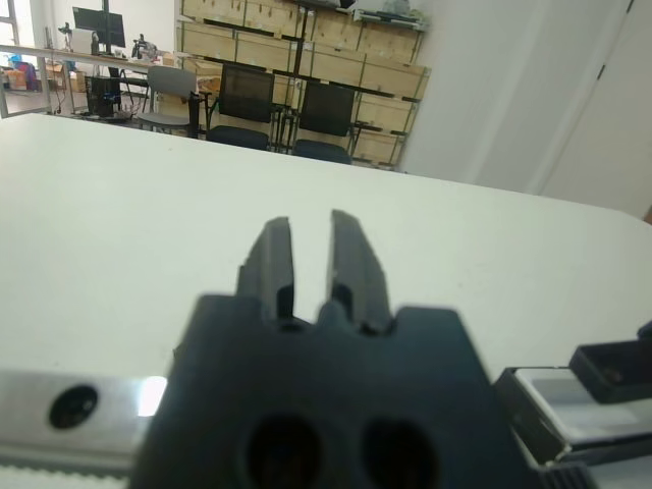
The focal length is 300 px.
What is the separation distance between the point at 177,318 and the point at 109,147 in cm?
42.0

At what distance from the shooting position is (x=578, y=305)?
0.299m

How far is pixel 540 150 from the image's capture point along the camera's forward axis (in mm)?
2459

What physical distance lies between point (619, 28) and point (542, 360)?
3.152m

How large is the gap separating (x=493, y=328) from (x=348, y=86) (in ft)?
10.066

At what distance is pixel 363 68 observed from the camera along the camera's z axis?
2813 mm

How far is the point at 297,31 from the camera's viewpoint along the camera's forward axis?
2.812 metres

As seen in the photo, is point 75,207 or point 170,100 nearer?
point 75,207

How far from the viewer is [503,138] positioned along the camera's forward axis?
2601mm

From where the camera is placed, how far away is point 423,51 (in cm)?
294.0

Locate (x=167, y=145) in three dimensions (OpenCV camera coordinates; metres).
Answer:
(-0.254, -0.183, 0.544)

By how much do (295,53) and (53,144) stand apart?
293.0cm

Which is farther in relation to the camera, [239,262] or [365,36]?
[365,36]

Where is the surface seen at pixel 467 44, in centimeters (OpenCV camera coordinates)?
(140.7, -178.8, 264.1)

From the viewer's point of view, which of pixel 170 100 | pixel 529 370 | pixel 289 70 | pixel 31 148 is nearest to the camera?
pixel 529 370

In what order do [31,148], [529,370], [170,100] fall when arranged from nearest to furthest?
[529,370] < [31,148] < [170,100]

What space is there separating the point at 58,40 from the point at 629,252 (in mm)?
4423

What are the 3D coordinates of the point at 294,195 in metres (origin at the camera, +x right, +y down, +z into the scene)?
(-0.019, -0.074, 0.434)

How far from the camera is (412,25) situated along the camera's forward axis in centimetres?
292.2

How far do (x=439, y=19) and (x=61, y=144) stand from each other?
11.320ft

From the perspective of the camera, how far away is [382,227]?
0.387 m

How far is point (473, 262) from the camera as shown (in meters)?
0.342
